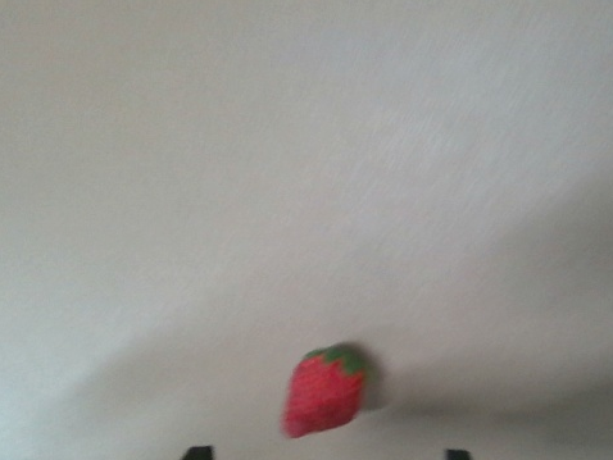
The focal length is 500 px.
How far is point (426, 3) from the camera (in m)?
0.17
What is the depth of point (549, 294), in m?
0.18
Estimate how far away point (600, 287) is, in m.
0.17
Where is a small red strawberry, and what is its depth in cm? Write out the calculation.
Pixel: (328, 378)
Edges: (318, 431), (334, 346)
Size in pixels = √((334 - 318)² + (431 - 346)²) = 86 px
Actual size ≈ 3.5 cm
Depth = focal length · actual size / size in pixels = 500 · 3.5 / 86 = 20.3 cm
